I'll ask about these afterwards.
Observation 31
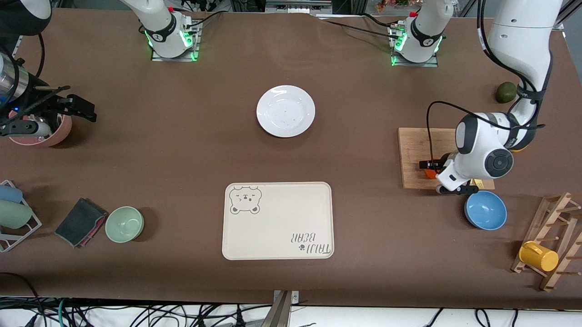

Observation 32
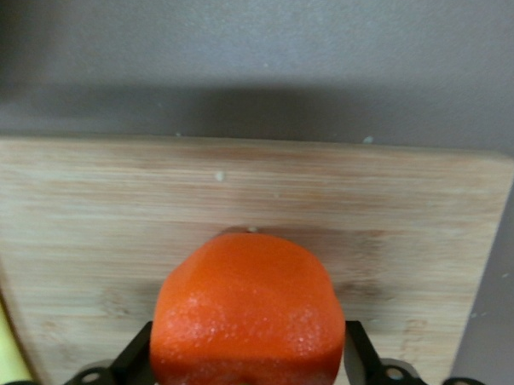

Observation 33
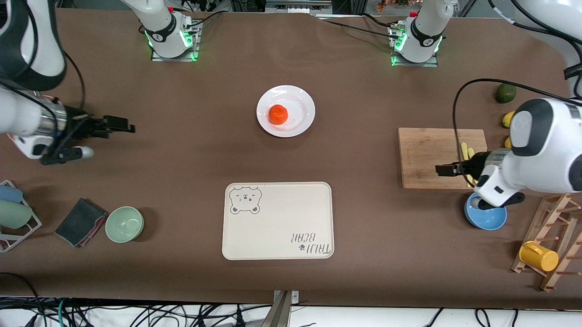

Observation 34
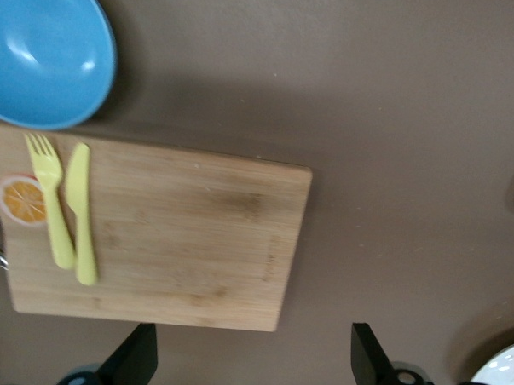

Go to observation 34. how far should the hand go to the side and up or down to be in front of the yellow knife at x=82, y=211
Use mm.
left by 198 / up by 39
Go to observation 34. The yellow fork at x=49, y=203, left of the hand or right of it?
left
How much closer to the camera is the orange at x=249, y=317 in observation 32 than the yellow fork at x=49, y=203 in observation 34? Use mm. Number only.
237
